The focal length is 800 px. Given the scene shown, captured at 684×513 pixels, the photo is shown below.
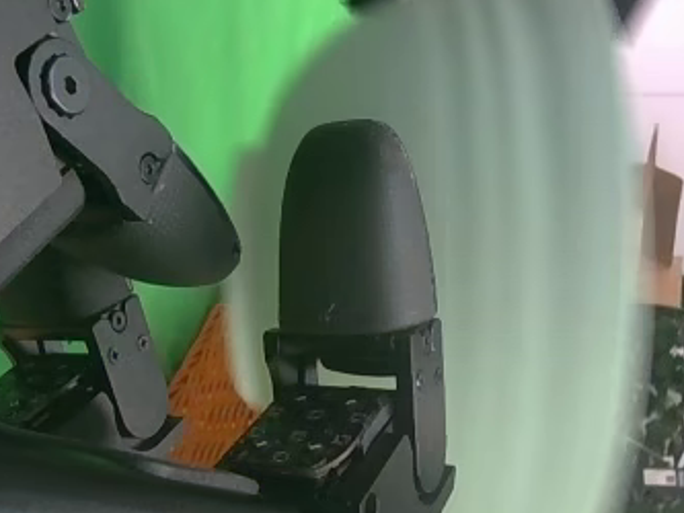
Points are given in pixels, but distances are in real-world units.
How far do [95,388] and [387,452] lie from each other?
0.213ft

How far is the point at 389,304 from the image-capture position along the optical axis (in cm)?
15.2

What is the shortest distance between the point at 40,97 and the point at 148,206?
0.090 ft

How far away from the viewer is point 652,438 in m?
4.97

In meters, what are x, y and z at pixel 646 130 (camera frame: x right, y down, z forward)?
(0.975, -0.401, 2.633)

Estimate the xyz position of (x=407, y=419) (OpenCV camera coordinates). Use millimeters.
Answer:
(13, 32, 152)

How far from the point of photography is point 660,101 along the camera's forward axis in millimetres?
2579

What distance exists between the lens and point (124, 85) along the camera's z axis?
38.5 centimetres

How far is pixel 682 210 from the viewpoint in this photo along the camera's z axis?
274.5 cm

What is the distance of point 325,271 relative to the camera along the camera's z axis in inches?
6.08

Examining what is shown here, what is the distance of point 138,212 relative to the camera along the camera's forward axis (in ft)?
0.43

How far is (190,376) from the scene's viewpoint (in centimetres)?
43.8

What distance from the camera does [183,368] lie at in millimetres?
440

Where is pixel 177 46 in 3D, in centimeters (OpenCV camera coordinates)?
(-8.6, -10.9, 42.7)

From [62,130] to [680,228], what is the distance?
2.92 m
